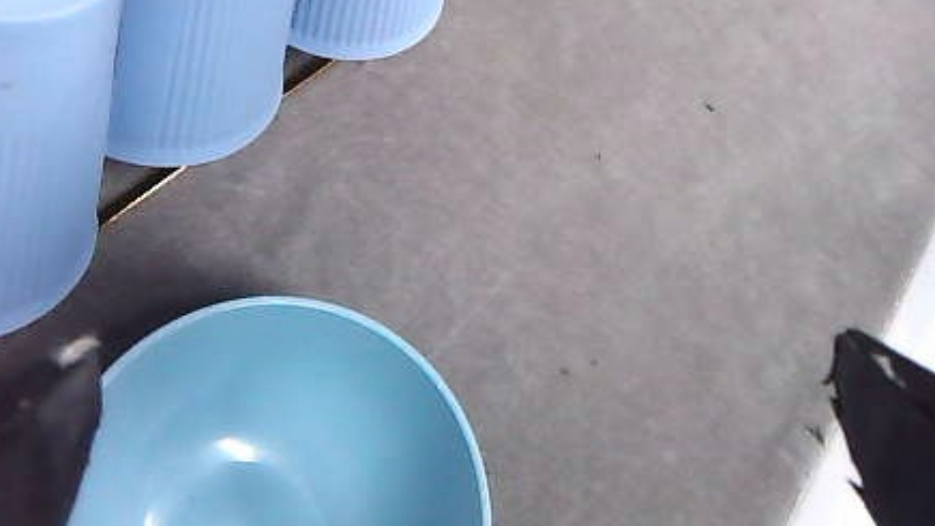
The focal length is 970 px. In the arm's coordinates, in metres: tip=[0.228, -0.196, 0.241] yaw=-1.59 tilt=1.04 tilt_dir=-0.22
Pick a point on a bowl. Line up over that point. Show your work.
Bowl: at (273, 477)
Going straight down, the gripper lands: below the picture
Error right in the picture: about 0.002 m
Error up in the picture: about 0.050 m
Picture right, in the arm's axes = (cos(yaw), sin(yaw)) = (cos(-1.59), sin(-1.59)) = (-0.019, -1.000)
Picture up, in the arm's axes = (-sin(yaw), cos(yaw)) = (1.000, -0.019)
Move = error right * picture right + error up * picture up = 0.002 * (-0.019, -1.000) + 0.050 * (1.000, -0.019) = (0.050, -0.003) m
Target = tip + move = (0.228, -0.196) + (0.050, -0.003) = (0.278, -0.199) m
Distance to move = sqrt(0.050^2 + (-0.003)^2) = 0.050 m
Lined up already (within 0.02 m)? 0.050 >= 0.02, so no
